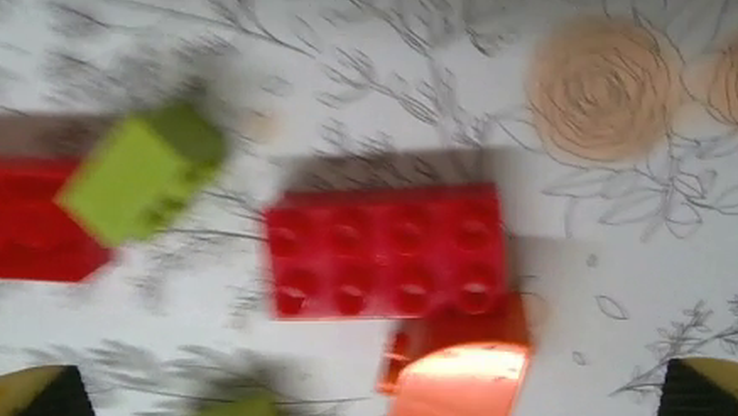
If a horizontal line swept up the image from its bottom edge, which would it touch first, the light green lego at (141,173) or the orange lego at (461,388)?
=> the orange lego
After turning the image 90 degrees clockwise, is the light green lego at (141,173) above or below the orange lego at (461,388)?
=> above
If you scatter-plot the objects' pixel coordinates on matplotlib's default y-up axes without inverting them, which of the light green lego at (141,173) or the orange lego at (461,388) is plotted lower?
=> the light green lego
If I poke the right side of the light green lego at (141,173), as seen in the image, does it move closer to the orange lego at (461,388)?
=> no
